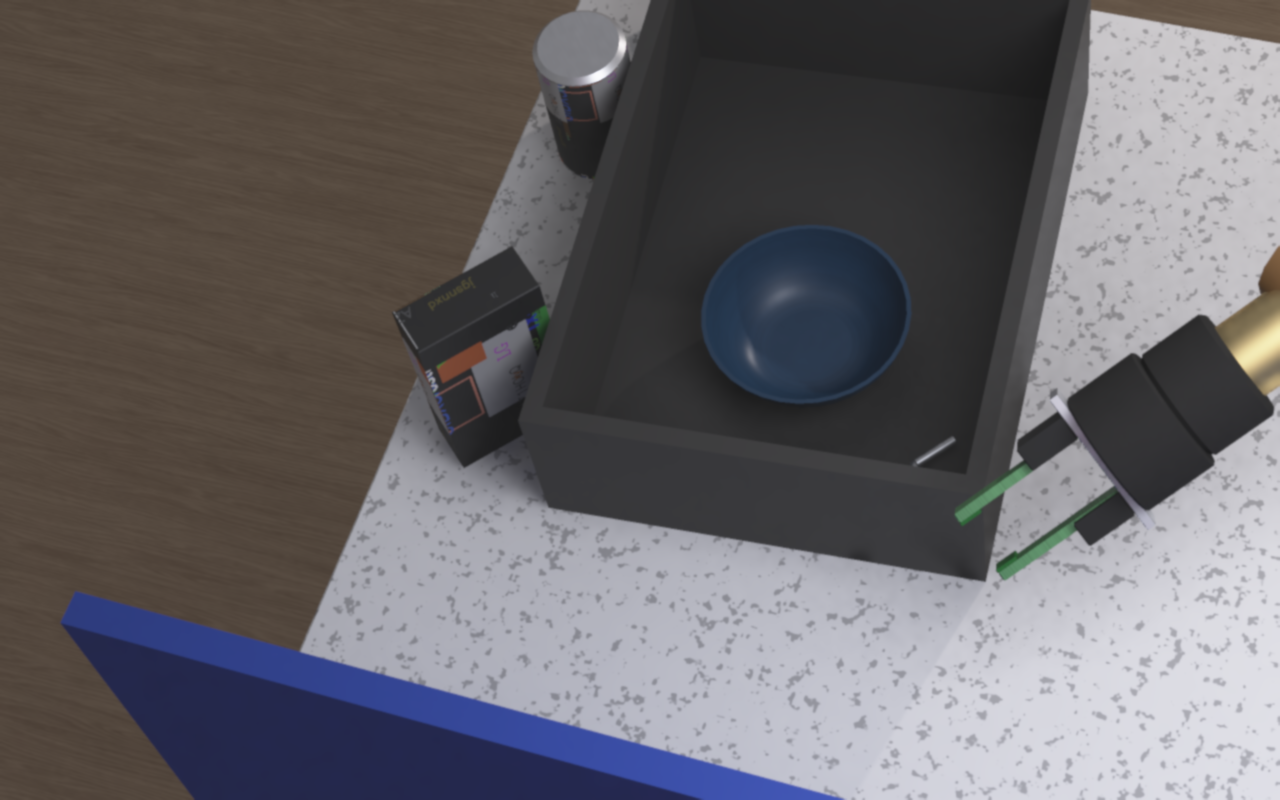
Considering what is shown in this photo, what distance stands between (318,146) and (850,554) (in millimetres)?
1396

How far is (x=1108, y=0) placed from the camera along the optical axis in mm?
2891

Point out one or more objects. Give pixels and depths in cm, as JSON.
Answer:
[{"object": "can", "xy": [581, 83], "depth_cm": 177.7}]

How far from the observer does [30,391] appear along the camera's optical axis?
9.241ft

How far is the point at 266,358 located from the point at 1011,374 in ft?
4.367

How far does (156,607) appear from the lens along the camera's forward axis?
2660 mm

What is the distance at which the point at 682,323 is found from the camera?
1805mm

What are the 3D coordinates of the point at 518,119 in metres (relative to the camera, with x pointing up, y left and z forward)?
(0.318, 0.138, 2.916)

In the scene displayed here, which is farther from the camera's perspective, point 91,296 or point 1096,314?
point 91,296

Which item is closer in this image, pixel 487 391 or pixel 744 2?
pixel 487 391

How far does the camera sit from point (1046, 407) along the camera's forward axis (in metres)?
1.737

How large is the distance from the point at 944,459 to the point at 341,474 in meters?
1.116

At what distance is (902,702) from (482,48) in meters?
1.502

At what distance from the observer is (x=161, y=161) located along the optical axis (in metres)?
2.953

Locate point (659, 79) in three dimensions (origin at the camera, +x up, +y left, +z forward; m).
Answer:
(0.226, -0.014, 1.812)

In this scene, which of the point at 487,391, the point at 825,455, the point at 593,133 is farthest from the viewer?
the point at 593,133

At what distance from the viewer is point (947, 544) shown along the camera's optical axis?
164.5 centimetres

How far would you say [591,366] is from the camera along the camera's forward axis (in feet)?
5.747
